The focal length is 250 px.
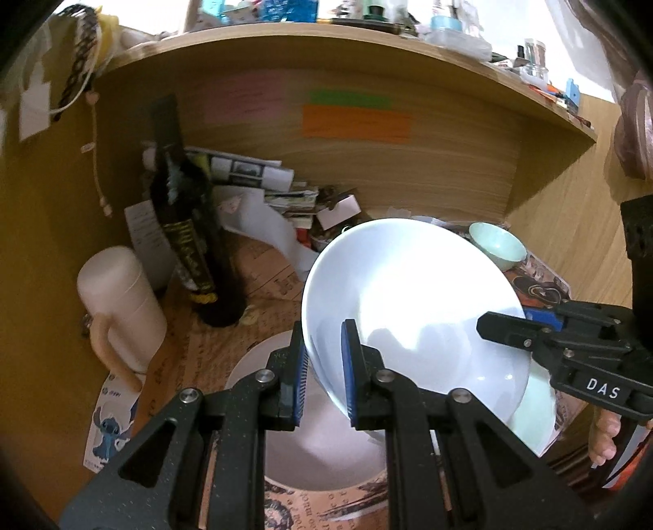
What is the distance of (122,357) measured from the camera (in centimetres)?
19.7

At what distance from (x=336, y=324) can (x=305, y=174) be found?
372 mm

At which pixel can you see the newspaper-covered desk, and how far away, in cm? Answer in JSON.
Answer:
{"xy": [261, 294], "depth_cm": 34.0}

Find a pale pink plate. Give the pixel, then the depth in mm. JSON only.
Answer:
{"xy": [322, 440], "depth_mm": 186}

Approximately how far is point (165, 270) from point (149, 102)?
0.961 feet

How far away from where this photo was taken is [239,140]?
395mm

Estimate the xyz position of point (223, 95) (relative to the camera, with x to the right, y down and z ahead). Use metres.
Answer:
(-0.180, -0.295, 0.341)

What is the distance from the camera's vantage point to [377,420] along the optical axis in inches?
2.50

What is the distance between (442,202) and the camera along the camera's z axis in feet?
1.68

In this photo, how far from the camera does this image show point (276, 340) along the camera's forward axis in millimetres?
217

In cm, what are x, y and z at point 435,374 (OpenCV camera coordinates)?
(6.7, 6.8, 13.1)

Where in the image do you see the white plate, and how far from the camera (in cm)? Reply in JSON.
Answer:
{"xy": [412, 309], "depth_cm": 16.1}

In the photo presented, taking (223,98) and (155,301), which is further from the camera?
(223,98)

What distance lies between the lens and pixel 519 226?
0.49 m

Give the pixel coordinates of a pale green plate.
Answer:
(535,415)

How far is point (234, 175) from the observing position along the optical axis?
30.7 centimetres

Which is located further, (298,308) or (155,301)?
(298,308)

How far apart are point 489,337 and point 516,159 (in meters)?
0.58

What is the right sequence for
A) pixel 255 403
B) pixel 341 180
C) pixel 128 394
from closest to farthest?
1. pixel 255 403
2. pixel 128 394
3. pixel 341 180

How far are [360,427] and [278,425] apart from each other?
0.082ft

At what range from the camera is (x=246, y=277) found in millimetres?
333

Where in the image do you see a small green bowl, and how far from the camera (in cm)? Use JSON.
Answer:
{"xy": [497, 244], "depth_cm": 48.2}

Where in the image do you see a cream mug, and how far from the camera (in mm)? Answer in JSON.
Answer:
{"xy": [122, 306], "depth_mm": 179}
